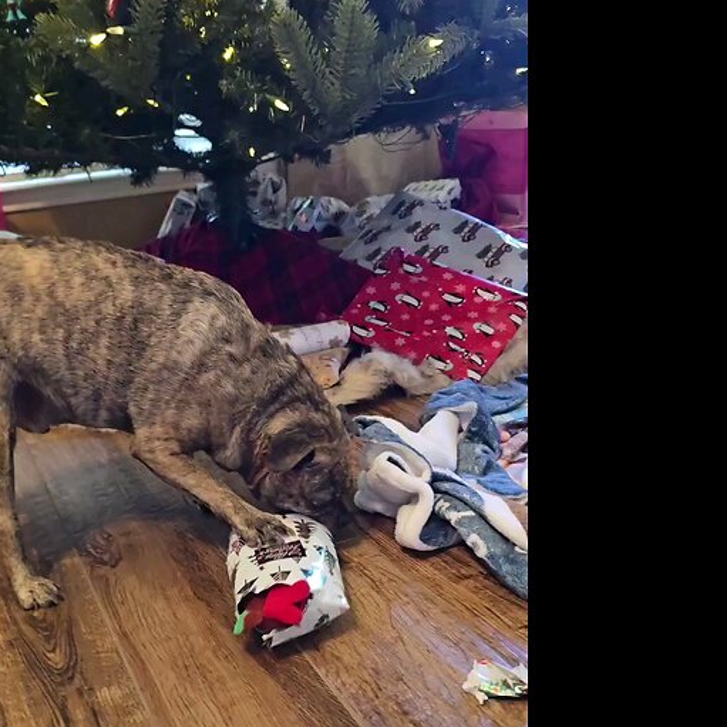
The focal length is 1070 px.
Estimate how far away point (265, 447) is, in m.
2.518
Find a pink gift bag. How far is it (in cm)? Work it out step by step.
Location: (501, 164)
Opposite edges: (488, 113), (521, 238)
Size in the image = sqrt((521 - 488)^2 + (238 - 113)^2) = 129 px
Physical size: about 29.0 cm
Depth = focal length * physical size / size in the image = 1070 * 29.0 / 129 = 240.5 cm
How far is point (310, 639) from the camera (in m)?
2.319
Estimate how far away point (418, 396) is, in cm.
306.4
